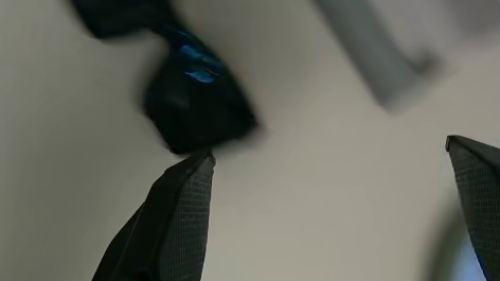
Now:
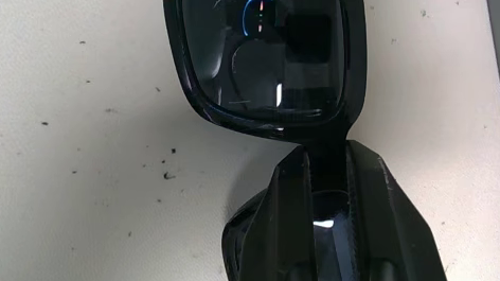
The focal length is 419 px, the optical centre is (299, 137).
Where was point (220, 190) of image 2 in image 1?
[123, 73]
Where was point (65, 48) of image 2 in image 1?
[3, 19]
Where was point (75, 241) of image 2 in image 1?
[48, 123]
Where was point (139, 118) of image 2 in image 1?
[60, 45]
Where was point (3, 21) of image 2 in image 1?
out of view
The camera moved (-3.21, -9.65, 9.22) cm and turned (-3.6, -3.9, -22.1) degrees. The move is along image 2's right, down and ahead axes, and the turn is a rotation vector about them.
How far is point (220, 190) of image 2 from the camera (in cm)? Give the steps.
Same point in image 1: (123, 73)
Lens distortion: small
Corrected for the turn = (123, 73) rotated by (3.6, 3.9, 22.1) degrees = (194, -8)
Disparity in y = -8 − 190 = -198 px
Pixels from centre = -8 − 137 = -145 px
Depth = (focal length × move down − pixels from centre × move ahead) ÷ disparity = (419 × (-9.65) − (-145) × 9.22) ÷ (-198) = (-4043.35 − (-1336.9)) ÷ (-198) = -2706.45 ÷ (-198) = 13.7 cm
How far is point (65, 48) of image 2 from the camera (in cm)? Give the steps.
Same point in image 1: (3, 19)
Lens distortion: small
Corrected for the turn = (3, 19) rotated by (3.6, 3.9, 22.1) degrees = (105, -101)
Disparity in y = -101 − 48 = -149 px
Pixels from centre = -101 − 137 = -238 px
Depth = (focal length × move down − pixels from centre × move ahead) ÷ disparity = (419 × (-9.65) − (-238) × 9.22) ÷ (-149) = (-4043.35 − (-2194.36)) ÷ (-149) = -1848.99 ÷ (-149) = 12.4 cm
